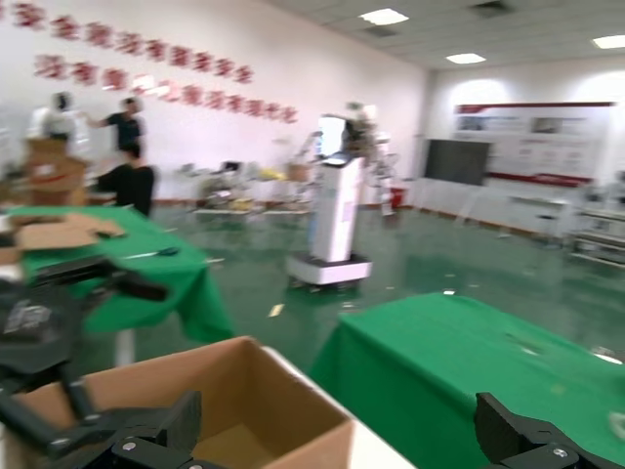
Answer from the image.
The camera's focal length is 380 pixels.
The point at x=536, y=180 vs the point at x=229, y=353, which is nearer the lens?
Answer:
The point at x=229, y=353 is nearer.
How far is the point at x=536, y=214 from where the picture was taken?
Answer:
About 639 centimeters.
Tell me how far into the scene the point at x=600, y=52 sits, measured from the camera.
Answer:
Somewhere near 586 centimeters.
